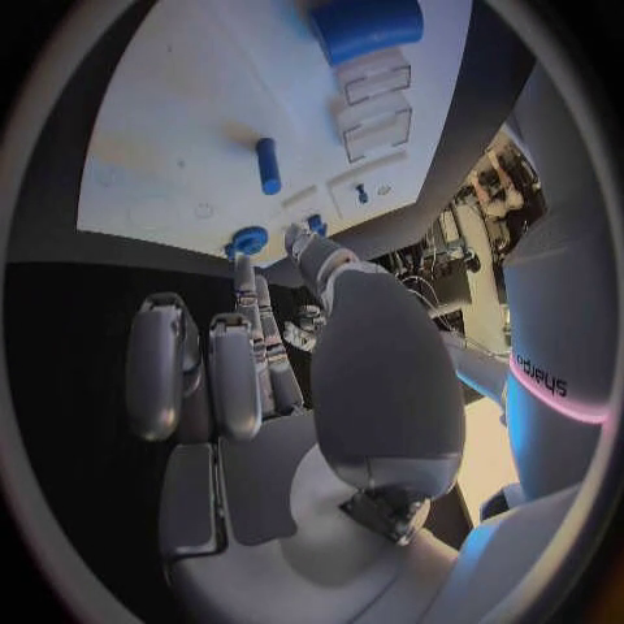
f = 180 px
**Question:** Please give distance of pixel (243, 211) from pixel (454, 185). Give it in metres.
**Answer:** ~0.409 m

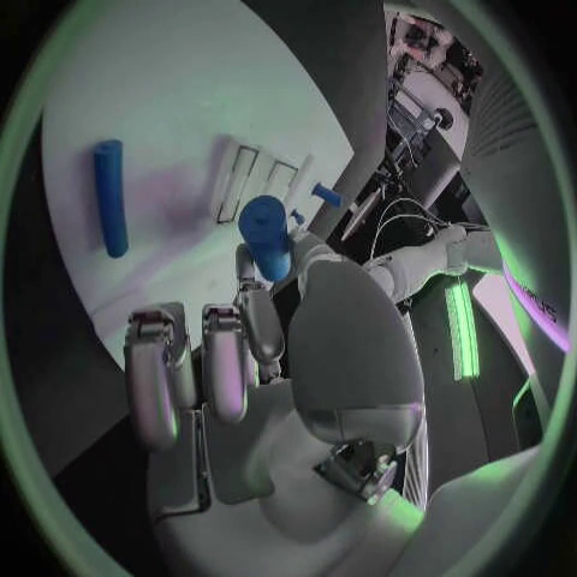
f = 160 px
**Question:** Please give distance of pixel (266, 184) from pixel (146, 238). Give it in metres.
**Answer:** ~0.104 m

